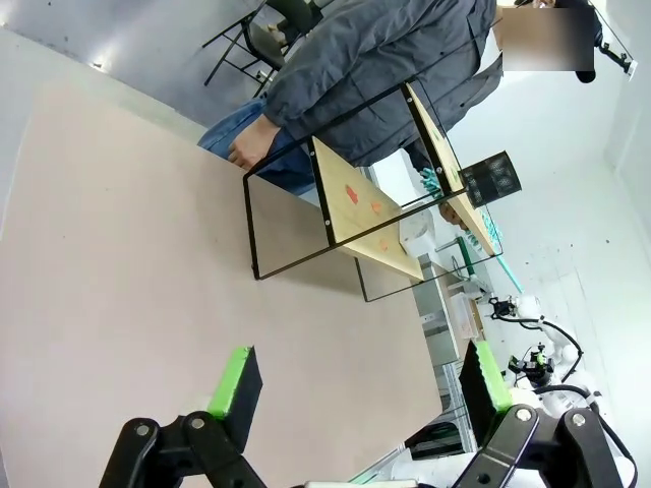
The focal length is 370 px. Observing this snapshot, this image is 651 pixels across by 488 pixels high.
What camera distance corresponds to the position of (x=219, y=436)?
9.4 cm

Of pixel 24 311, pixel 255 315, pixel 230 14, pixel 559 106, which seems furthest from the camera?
pixel 230 14

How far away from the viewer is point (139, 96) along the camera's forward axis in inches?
71.78

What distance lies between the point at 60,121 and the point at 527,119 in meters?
2.885

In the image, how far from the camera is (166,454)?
0.091m

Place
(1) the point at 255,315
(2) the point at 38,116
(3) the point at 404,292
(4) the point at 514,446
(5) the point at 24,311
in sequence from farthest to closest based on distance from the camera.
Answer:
(3) the point at 404,292 → (1) the point at 255,315 → (2) the point at 38,116 → (5) the point at 24,311 → (4) the point at 514,446

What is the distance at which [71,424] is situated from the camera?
0.269 metres

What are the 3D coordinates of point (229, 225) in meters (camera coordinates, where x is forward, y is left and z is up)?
(0.595, 0.159, 0.040)

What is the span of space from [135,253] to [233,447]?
0.394 meters

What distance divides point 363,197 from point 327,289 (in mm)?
219

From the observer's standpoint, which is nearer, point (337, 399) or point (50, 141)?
point (50, 141)

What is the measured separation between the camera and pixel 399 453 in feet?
3.393

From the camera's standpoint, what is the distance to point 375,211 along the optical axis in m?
0.718

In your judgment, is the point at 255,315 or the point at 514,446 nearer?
the point at 514,446

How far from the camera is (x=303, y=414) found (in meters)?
0.568

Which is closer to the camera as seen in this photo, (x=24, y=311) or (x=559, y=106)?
(x=24, y=311)

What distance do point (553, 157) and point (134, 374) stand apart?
11.604ft

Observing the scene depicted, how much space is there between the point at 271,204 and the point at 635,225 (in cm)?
357.4

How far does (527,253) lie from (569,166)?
3.213 ft

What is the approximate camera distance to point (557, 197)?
3.114m

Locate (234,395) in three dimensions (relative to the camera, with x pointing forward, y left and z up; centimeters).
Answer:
(11.6, 3.1, -5.0)

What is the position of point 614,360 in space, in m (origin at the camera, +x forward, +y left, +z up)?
(2.484, -2.615, -1.002)

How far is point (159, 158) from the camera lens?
0.508 meters
